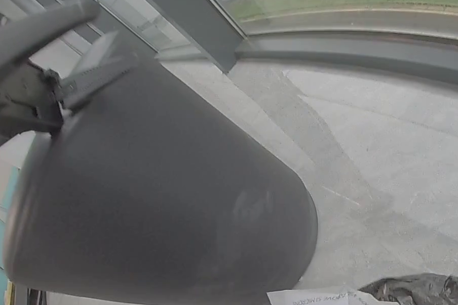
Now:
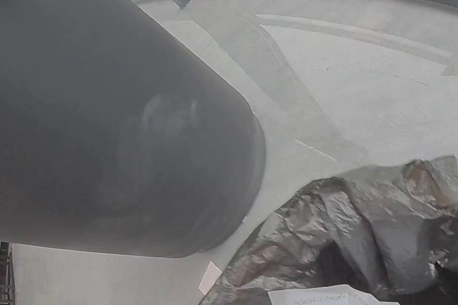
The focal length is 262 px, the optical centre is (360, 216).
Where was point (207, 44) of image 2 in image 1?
[255, 115]
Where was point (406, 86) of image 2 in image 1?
[435, 167]
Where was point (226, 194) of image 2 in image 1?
[290, 261]
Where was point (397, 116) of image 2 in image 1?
[429, 194]
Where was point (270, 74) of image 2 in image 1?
[317, 151]
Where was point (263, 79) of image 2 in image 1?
[311, 155]
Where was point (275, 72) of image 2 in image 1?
[321, 149]
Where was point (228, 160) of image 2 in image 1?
[292, 234]
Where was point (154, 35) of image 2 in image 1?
[233, 138]
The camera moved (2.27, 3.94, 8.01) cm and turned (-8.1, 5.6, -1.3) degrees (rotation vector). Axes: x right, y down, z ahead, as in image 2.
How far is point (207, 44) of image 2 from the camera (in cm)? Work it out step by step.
In image 1: (255, 115)
Lens distortion: too large to triangulate
Estimated depth: about 48.8 cm
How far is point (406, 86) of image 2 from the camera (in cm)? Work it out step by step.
In image 1: (435, 167)
Lens distortion: too large to triangulate
Estimated depth: about 32.8 cm
